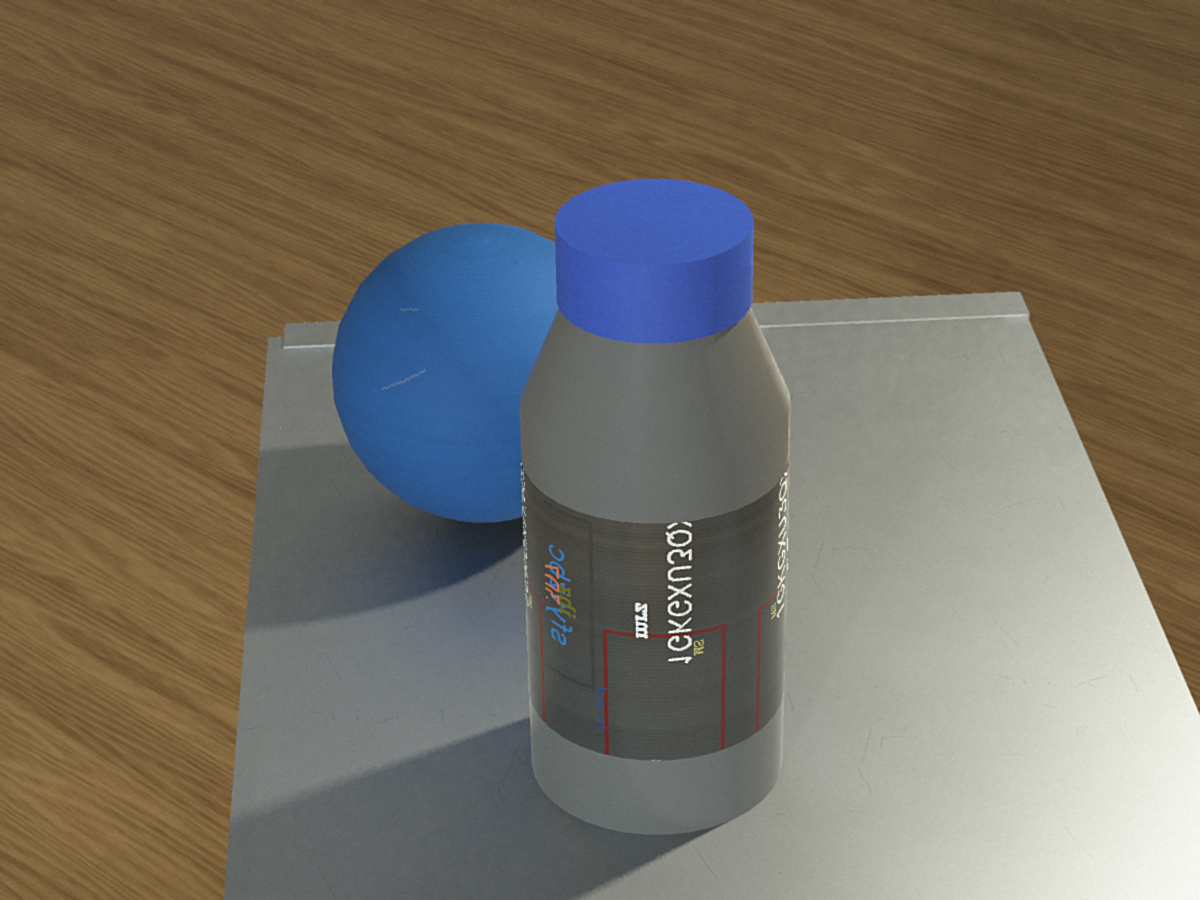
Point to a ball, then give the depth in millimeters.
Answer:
[446, 366], 499 millimeters

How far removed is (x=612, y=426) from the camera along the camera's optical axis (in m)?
0.415

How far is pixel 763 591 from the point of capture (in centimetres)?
43.6

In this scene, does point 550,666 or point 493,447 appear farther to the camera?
point 493,447

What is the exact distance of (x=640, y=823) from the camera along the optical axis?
449 millimetres

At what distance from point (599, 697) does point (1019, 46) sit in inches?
68.66

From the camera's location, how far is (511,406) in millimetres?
500

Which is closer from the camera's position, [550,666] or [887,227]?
[550,666]

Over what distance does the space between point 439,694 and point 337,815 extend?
3.7 cm

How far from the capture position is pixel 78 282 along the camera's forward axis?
5.887ft

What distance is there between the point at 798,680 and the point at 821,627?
17 millimetres

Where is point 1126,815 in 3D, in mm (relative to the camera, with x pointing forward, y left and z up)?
(453, -86, -60)

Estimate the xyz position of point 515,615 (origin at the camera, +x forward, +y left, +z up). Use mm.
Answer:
(506, 15, -30)

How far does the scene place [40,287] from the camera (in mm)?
1789

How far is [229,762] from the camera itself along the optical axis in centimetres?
134.5

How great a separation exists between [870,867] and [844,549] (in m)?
0.095

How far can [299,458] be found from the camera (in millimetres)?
556

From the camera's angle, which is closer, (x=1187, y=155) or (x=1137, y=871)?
(x=1137, y=871)
